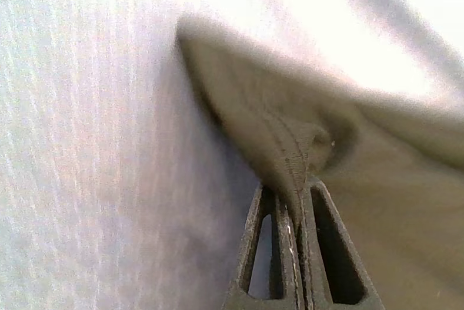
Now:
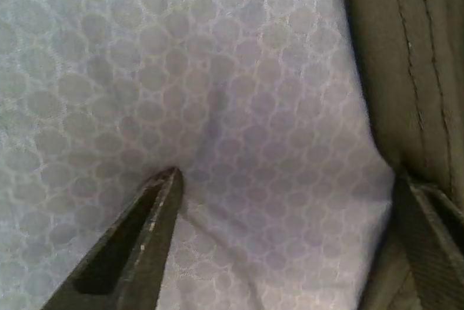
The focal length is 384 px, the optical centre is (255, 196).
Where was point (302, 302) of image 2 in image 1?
out of view
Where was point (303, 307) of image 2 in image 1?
out of view
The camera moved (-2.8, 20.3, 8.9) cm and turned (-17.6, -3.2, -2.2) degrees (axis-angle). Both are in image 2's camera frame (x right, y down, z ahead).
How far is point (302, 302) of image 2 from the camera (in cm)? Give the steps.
Same point in image 1: out of view, so can't triangulate
Depth by eye ≈ 14.2 cm
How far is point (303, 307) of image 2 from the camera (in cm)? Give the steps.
Same point in image 1: out of view, so can't triangulate
Depth by eye ≈ 14.2 cm
